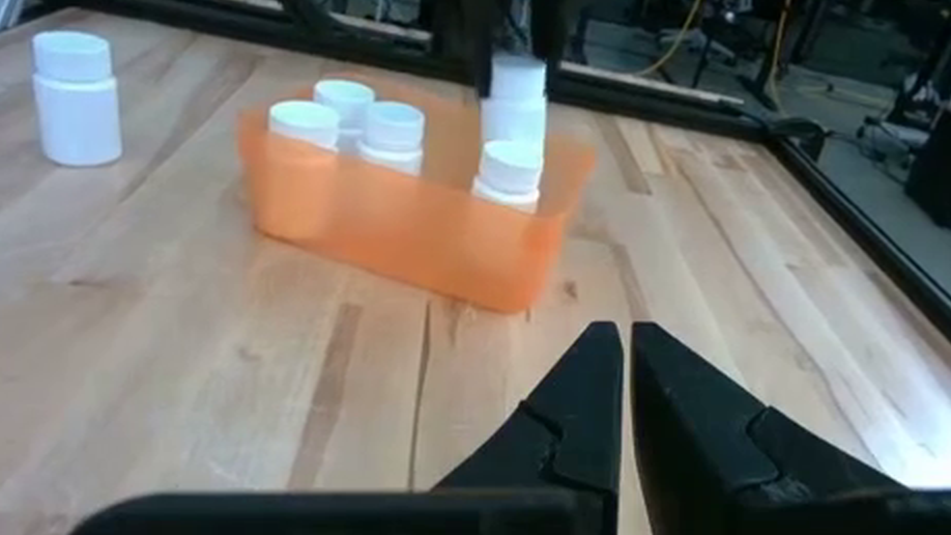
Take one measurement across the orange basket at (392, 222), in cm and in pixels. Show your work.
Physical size ≈ 17.9 cm
Edge pixels: (239, 128), (562, 232)
Size in the image = √((562 - 239)² + (232 - 128)²) = 339 px
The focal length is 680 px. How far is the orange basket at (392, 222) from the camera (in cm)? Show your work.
Distance from the camera = focal length · physical size / size in the image = 680 · 17.9 / 339 = 35.9 cm
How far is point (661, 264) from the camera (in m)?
0.468
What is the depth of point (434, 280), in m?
0.377
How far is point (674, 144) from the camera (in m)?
0.701
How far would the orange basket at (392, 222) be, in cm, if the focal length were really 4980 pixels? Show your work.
Distance from the camera = focal length · physical size / size in the image = 4980 · 17.9 / 339 = 263.0 cm
